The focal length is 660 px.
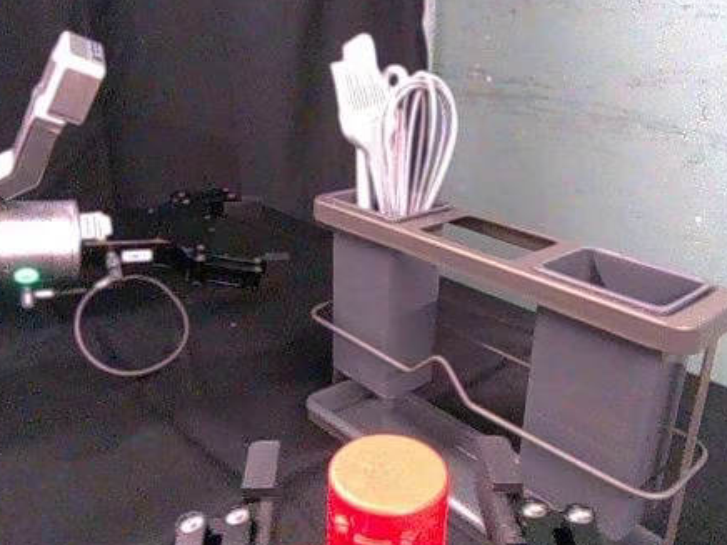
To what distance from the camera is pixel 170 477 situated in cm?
41.0

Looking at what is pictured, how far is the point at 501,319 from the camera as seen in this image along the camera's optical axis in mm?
620

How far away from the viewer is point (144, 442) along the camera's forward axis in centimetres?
43.7

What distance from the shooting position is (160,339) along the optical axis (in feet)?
1.84

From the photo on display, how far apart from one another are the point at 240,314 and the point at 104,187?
0.37 meters

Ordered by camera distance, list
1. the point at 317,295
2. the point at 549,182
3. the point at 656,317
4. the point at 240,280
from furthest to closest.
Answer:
the point at 549,182 → the point at 317,295 → the point at 240,280 → the point at 656,317

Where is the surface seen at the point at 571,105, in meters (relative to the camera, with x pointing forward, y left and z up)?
(0.864, -0.273, 0.221)

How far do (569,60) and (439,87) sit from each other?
0.56 meters

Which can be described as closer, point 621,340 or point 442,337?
point 621,340

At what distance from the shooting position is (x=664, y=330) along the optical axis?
0.869 feet

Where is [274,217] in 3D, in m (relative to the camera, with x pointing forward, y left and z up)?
(0.878, 0.121, 0.075)

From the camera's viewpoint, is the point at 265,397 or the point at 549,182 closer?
the point at 265,397

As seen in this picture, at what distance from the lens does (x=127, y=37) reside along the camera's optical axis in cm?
82.0

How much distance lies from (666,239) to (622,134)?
0.14 metres

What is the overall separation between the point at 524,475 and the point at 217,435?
0.670 ft

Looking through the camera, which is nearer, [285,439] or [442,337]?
[285,439]

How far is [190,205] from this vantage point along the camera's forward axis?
509mm

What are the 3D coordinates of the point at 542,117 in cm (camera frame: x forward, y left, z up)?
(89.9, -24.5, 21.4)

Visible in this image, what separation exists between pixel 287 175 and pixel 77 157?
31.0 centimetres

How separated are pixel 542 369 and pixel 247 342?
0.31 meters

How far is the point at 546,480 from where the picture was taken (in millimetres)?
345

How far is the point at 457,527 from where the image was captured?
14.77 inches

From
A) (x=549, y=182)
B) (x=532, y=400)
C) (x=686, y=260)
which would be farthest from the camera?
(x=549, y=182)
